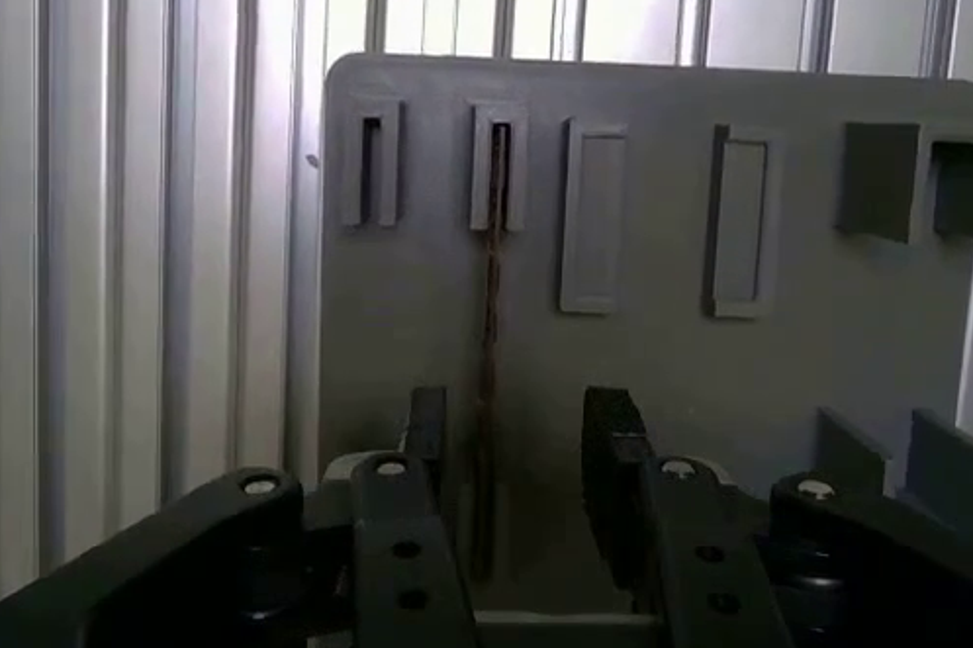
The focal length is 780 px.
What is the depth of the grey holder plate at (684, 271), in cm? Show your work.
True size ≈ 20.7 cm
Opposite edges: (322, 326), (960, 353)
Apparent size = √((960 - 322)² + (353 - 326)²) = 639 px
Depth = focal length · true size / apparent size = 780 · 20.7 / 639 = 25.3 cm
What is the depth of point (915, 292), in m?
0.25
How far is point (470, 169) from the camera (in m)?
0.23
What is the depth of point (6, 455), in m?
0.25
